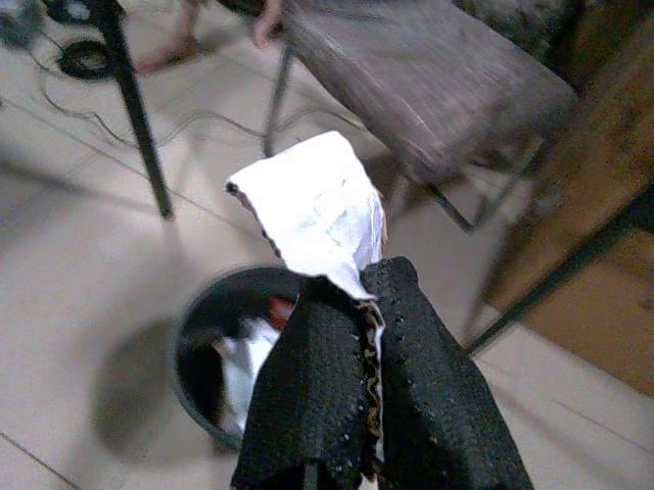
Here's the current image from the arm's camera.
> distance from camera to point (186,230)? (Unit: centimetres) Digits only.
92.7
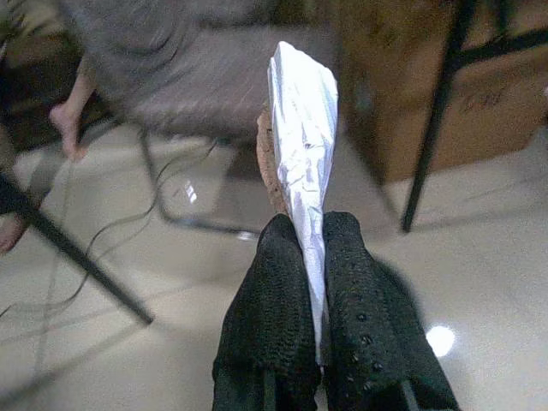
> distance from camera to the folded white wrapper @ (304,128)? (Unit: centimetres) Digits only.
10.2
